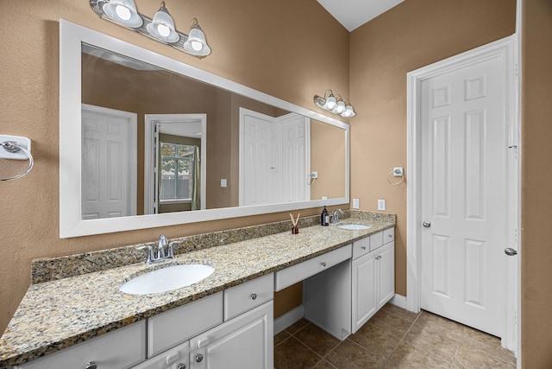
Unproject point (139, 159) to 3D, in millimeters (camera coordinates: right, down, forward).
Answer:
(-747, -137, 1254)

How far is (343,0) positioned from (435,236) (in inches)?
97.5

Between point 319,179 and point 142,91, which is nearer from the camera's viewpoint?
point 142,91

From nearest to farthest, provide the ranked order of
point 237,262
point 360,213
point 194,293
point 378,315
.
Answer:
point 194,293 < point 237,262 < point 378,315 < point 360,213

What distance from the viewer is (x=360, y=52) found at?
2.66 m

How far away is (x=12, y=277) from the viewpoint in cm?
92

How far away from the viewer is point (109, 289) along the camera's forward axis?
903 millimetres

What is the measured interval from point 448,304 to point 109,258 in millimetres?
2684

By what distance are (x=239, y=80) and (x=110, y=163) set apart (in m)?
1.01

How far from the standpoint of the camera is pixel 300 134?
216 cm

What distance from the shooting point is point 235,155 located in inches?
66.4

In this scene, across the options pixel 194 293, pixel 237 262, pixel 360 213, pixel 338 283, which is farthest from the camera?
pixel 360 213

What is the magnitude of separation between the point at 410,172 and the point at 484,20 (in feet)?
4.37

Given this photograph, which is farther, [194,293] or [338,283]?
[338,283]

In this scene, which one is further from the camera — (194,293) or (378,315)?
(378,315)

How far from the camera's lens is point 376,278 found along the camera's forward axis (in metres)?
2.04

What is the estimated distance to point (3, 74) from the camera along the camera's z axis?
35.9 inches

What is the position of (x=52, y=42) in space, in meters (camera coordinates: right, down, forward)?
(-0.98, -0.62, 1.01)

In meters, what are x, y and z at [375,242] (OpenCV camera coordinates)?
(0.88, 0.51, 2.03)

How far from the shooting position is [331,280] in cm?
188

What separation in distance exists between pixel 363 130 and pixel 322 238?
57.9 inches

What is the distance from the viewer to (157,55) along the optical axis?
1287mm

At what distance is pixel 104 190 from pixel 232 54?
3.95 ft
